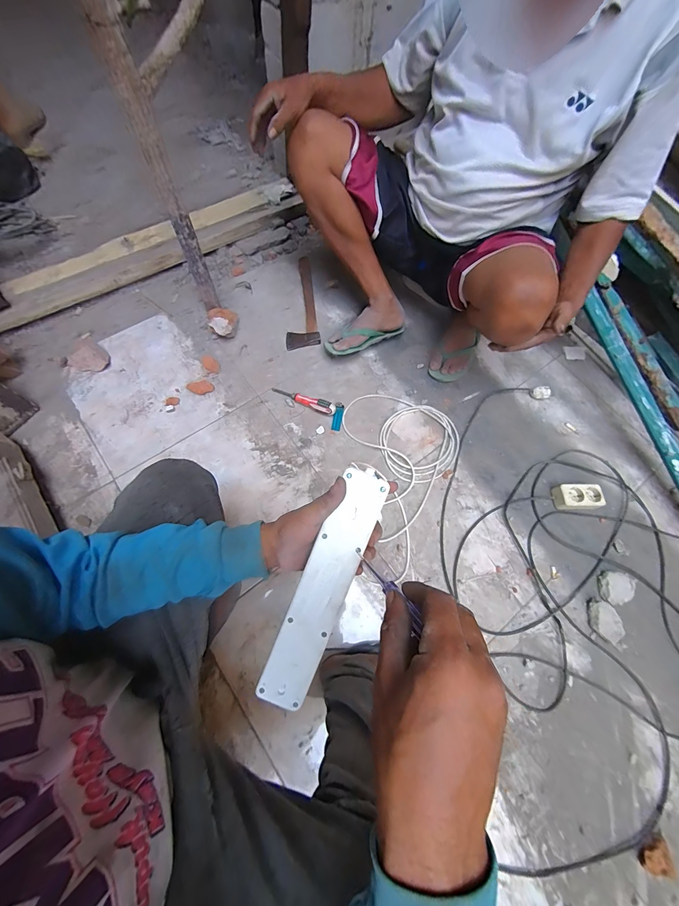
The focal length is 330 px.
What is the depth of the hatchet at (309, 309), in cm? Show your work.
Opposite edges: (300, 258), (311, 346)
Real size parallel to the image plane ≈ 26.6 cm
Apparent size = √((311 - 300)² + (346 - 258)²) = 89 px
Distance from the camera = focal length × real size / apparent size = 330 × 26.6 / 89 = 98.6 cm
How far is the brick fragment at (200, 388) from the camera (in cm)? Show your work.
Opposite edges: (188, 390), (213, 385)
Real size parallel to the image plane ≈ 6.7 cm
Apparent size = √((213 - 188)² + (390 - 385)²) = 25 px
Distance from the camera = focal length × real size / apparent size = 330 × 6.7 / 25 = 88.4 cm
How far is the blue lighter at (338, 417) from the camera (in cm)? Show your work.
Opposite edges: (340, 403), (335, 431)
Real size parallel to the image plane ≈ 7.5 cm
Apparent size = √((340 - 335)² + (431 - 403)²) = 28 px
Distance from the camera = focal length × real size / apparent size = 330 × 7.5 / 28 = 88.4 cm
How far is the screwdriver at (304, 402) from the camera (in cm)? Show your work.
Opposite edges: (272, 389), (335, 410)
Real size parallel to the image plane ≈ 17.3 cm
Apparent size = √((335 - 272)² + (410 - 389)²) = 66 px
Distance from the camera = focal length × real size / apparent size = 330 × 17.3 / 66 = 86.5 cm
